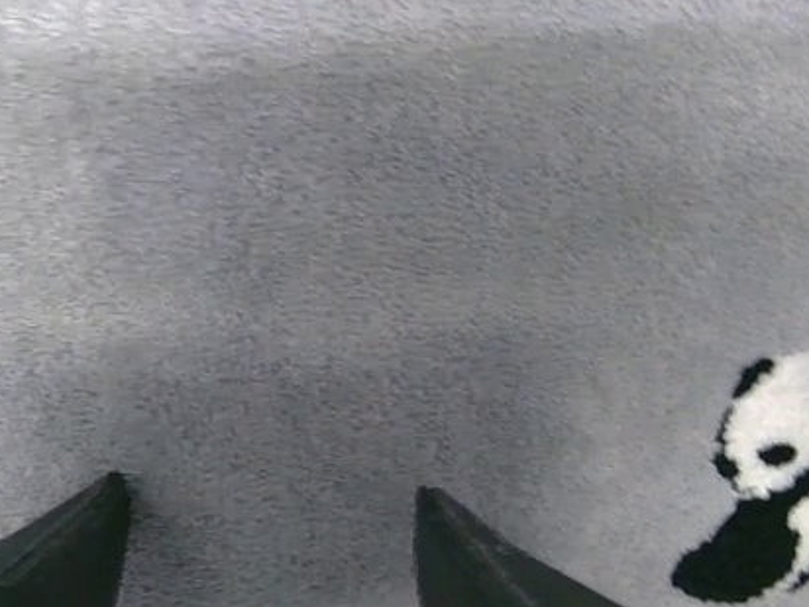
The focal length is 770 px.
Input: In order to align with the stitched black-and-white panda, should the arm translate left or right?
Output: right
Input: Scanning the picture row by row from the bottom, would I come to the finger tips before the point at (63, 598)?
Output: no
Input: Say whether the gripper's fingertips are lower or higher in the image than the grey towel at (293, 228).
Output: lower
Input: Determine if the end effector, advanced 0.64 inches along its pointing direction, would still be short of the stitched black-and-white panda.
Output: yes
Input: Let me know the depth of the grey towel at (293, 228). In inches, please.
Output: about 5.5 inches
